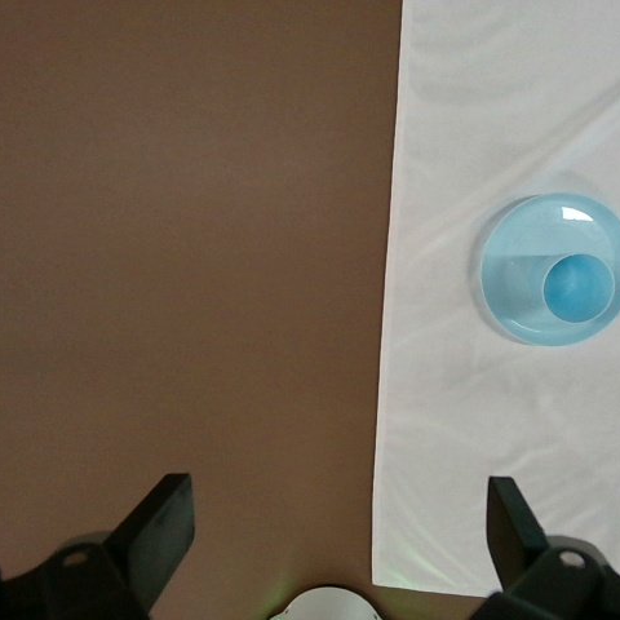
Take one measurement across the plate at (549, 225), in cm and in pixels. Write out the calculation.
Physical span ≈ 18.4 cm
Edge pixels: (558, 194), (558, 345)
Span in pixels = 345 - 194 = 151 px
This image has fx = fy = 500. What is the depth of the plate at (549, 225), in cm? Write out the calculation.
Distance = focal length × physical span / span in pixels = 500 × 18.4 / 151 = 60.9 cm
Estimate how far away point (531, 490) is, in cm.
66.5
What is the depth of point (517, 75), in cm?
57.0
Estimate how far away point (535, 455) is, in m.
0.66
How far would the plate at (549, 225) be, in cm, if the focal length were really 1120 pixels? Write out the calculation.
Distance = focal length × physical span / span in pixels = 1120 × 18.4 / 151 = 136.5 cm
